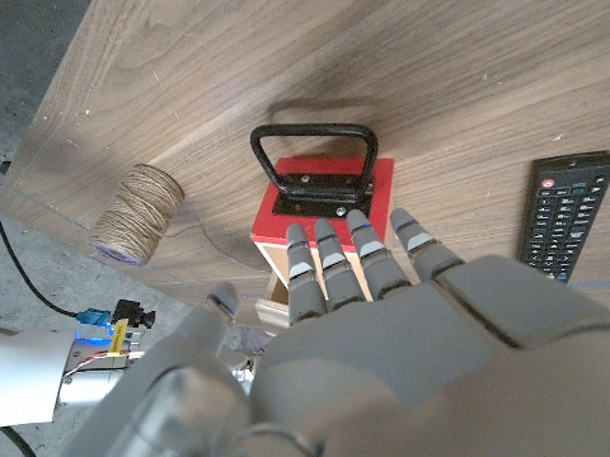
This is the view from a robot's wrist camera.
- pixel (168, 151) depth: 331 millimeters
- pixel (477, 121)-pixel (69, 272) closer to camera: pixel (477, 121)
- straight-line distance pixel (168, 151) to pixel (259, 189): 110 millimeters
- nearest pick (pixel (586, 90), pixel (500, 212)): pixel (586, 90)
